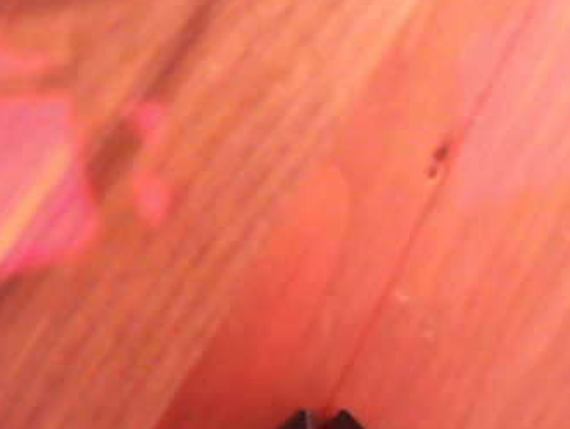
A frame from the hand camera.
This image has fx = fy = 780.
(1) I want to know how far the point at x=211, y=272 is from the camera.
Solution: 12.8 cm
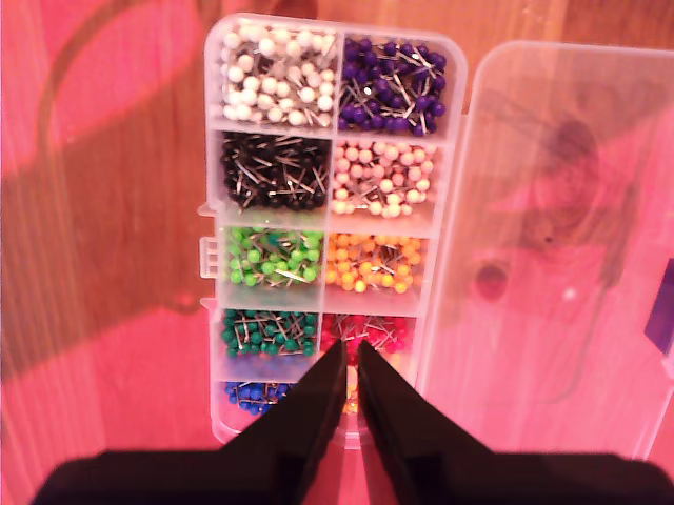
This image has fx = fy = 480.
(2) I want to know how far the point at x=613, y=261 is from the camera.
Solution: 16.0 cm
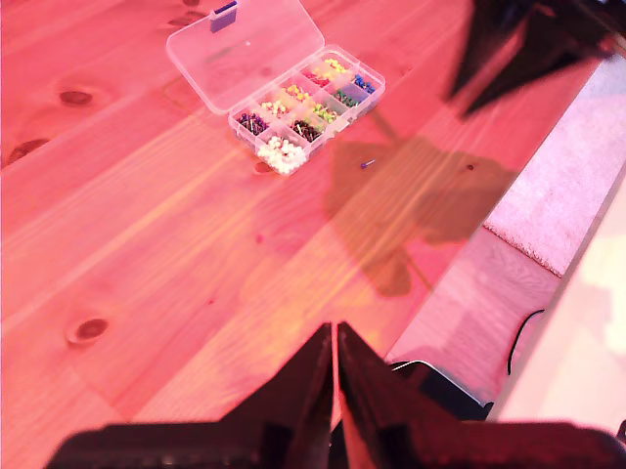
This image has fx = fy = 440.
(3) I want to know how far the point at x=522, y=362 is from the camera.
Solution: 28.1 cm
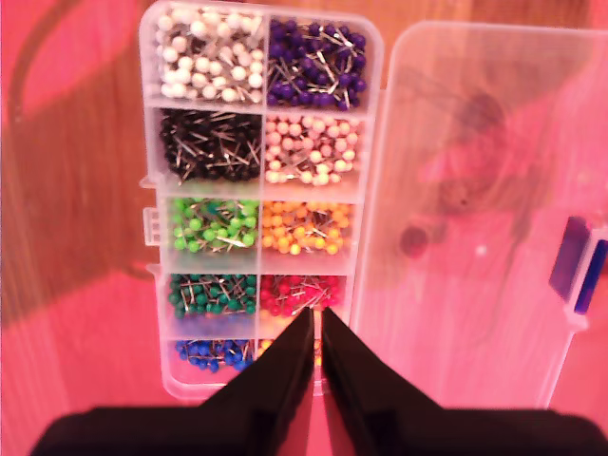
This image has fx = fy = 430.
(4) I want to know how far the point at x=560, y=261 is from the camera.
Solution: 13.6 cm
